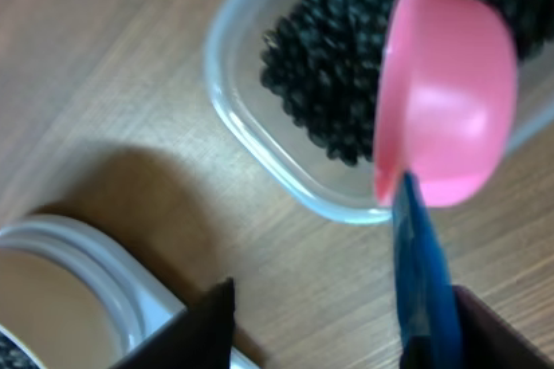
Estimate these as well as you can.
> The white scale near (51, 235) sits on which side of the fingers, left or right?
Left
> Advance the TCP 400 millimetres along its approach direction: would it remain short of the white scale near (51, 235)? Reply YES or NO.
NO
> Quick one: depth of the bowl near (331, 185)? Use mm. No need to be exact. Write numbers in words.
Two hundred millimetres
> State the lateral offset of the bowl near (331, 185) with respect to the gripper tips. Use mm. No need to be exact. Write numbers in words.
Left: four millimetres
